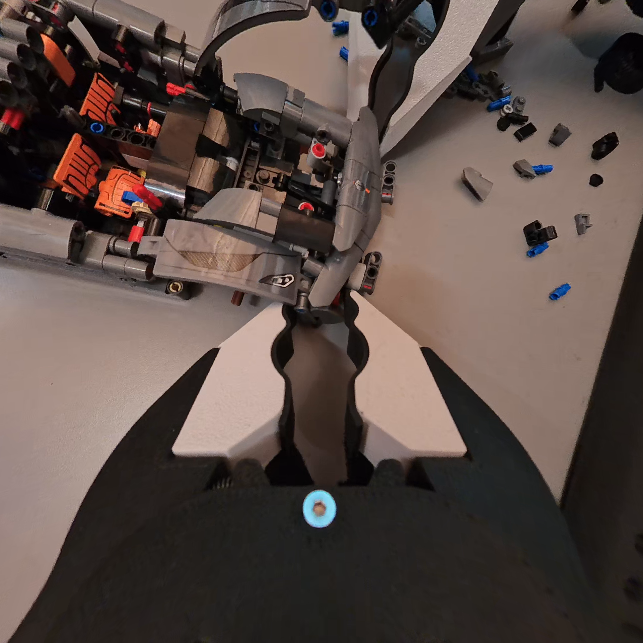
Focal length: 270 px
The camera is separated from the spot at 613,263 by 19.0 cm.
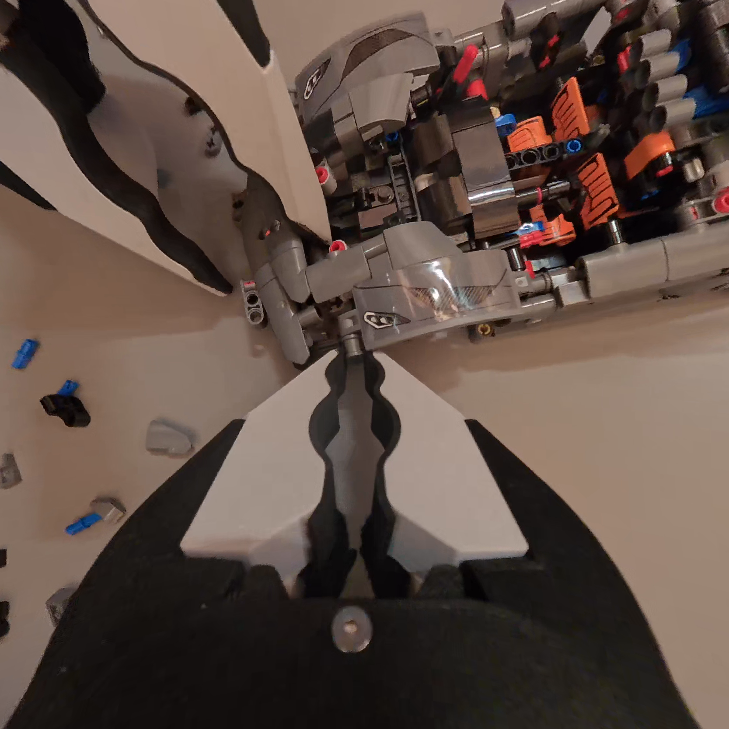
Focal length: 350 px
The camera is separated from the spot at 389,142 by 14.1 cm.
